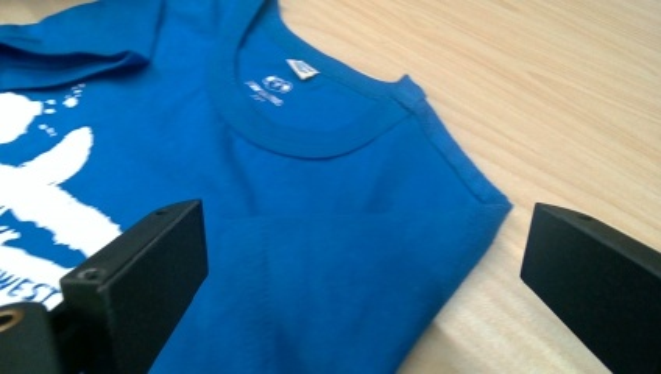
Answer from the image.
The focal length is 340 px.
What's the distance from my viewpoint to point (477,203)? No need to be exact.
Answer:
6 inches.
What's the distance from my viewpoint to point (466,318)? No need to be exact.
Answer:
5 inches.
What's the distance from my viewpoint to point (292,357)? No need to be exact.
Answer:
4 inches.
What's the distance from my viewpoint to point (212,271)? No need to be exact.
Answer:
5 inches.
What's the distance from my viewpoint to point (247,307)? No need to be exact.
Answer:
5 inches.
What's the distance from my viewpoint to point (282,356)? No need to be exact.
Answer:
4 inches.
